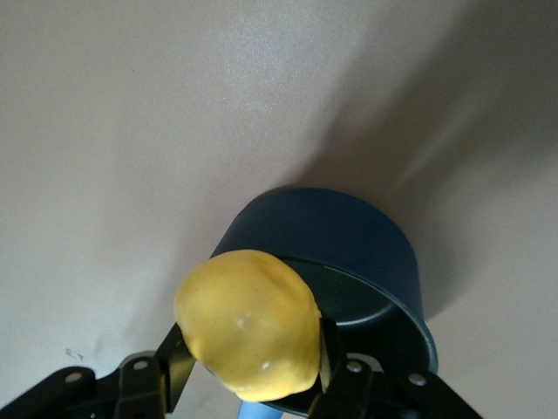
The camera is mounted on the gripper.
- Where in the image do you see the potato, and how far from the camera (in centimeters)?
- (248,322), 11.9 cm
